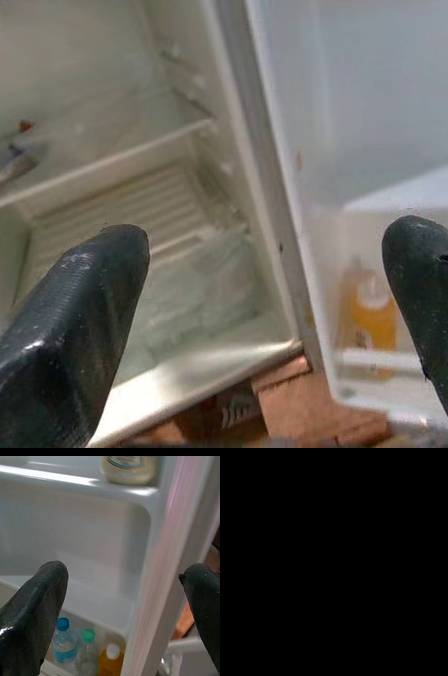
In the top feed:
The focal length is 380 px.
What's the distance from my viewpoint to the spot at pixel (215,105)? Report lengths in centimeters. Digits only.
43.5

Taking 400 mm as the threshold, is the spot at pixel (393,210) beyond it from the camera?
No

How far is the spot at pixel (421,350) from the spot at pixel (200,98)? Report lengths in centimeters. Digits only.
45.8

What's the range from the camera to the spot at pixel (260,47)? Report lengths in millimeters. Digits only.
237

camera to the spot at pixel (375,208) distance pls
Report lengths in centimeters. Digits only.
31.2

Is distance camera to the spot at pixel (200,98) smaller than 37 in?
Yes

